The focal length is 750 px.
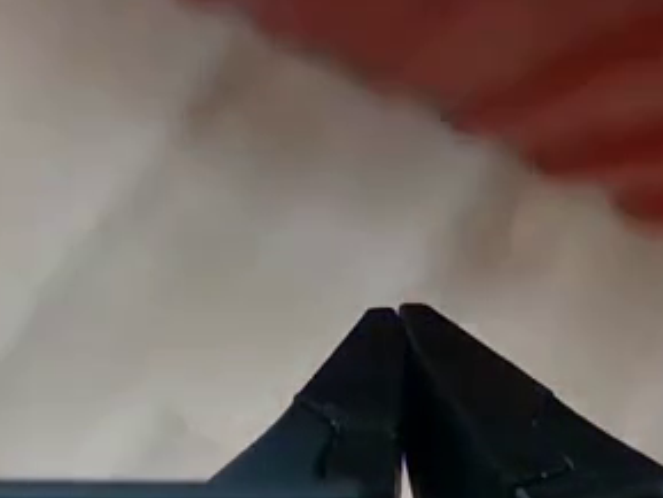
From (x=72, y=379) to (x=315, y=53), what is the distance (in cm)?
12.1

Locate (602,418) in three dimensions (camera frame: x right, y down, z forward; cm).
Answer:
(9.0, 5.6, 24.8)

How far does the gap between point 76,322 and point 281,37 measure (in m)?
0.104

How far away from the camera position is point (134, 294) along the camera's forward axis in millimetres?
222

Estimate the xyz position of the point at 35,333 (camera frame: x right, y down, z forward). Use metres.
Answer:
(-0.086, 0.025, 0.218)

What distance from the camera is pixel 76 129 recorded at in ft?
0.716

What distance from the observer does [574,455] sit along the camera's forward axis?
0.206 ft

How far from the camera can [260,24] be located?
22.2 centimetres

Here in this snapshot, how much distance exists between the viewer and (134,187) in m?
0.222

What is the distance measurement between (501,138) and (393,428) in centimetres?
18.4

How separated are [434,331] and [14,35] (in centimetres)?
17.7

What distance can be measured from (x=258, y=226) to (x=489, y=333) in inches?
3.23

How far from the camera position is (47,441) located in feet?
0.718

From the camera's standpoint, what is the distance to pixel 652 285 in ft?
0.822

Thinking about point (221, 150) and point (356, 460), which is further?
point (221, 150)

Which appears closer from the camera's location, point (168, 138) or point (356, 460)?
point (356, 460)

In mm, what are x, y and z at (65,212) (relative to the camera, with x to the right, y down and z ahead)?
(-78, -11, 218)

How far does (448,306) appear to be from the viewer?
0.783 ft

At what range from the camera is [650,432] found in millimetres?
251

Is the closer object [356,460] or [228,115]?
[356,460]
